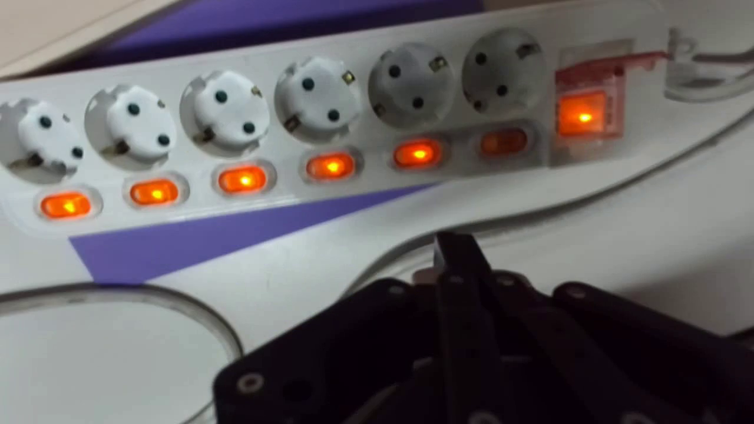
(1) What's the real length of the glowing switch @ (x=418, y=153), longest dimension?
Solution: 0.9 inches
(2) Do you know how wide the glowing switch @ (x=418, y=153) is?
Solution: 0.6 inches
(3) Judging from the image, how far is the main switch @ (x=583, y=115) from the white power strip @ (x=288, y=177)?
Solution: 5.6 inches
